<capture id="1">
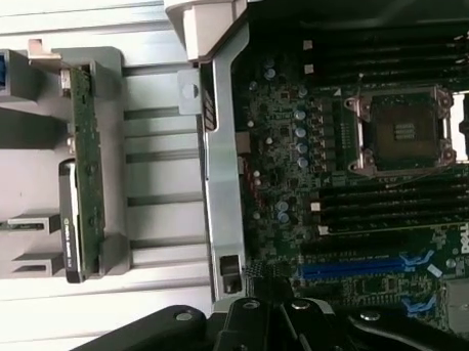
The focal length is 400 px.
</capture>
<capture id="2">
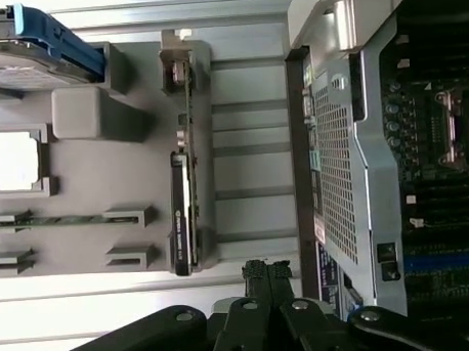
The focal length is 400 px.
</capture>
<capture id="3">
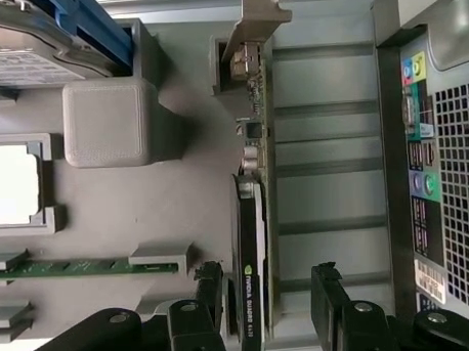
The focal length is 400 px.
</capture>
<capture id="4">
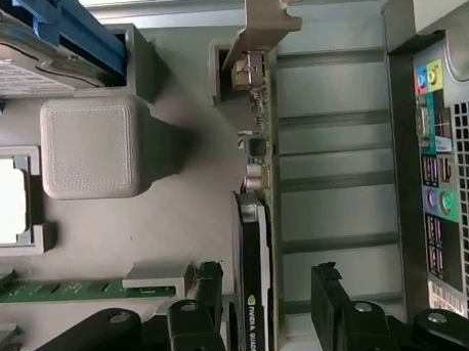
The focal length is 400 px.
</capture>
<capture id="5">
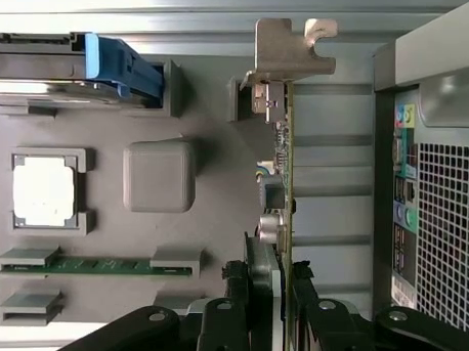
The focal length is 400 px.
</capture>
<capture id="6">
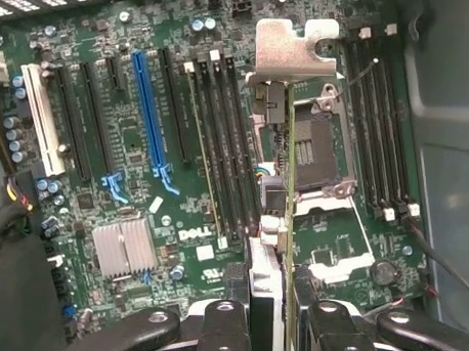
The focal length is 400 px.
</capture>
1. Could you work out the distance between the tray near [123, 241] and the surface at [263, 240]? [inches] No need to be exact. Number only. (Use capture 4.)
5
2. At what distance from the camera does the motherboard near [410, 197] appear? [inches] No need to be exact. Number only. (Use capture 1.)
14
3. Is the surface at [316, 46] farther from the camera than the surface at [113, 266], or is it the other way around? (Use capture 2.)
surface at [113, 266]
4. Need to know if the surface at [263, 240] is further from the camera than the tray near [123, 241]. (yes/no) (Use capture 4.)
No
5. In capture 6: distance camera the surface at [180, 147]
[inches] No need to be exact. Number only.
12
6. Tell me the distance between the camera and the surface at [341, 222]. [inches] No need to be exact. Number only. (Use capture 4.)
10
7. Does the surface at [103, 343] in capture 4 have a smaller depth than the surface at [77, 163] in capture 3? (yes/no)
Yes
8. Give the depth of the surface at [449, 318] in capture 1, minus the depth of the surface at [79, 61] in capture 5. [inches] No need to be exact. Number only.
8
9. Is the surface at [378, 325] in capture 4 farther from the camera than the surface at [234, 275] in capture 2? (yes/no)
No
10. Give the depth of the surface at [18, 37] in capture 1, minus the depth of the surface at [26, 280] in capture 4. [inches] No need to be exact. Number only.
4
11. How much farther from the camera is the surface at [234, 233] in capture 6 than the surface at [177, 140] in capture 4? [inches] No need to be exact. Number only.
3
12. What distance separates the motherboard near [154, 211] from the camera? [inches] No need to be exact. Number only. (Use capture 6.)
13
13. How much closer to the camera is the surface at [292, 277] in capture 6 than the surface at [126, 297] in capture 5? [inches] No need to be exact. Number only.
7
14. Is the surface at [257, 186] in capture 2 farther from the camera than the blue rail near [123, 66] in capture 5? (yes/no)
Yes
